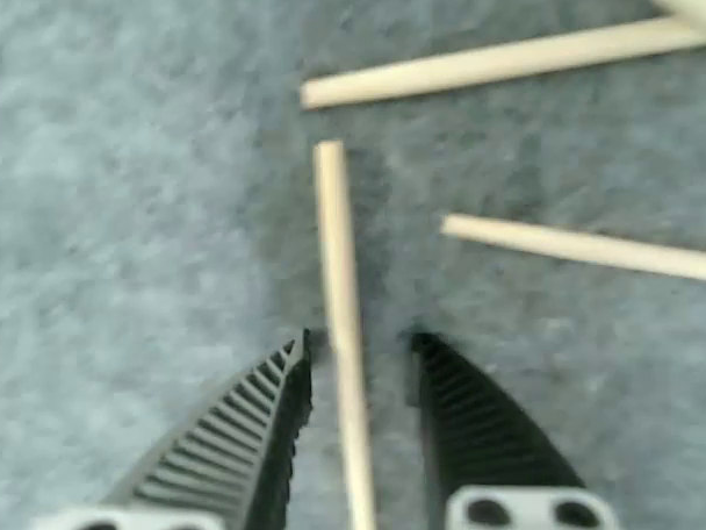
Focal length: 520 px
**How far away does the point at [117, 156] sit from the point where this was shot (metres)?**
0.103 m

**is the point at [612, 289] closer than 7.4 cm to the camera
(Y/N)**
N

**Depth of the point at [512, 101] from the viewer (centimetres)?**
10.0 cm

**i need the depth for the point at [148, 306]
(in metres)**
0.116 m

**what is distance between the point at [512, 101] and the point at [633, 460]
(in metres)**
0.098 m

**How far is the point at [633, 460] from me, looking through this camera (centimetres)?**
13.5 cm

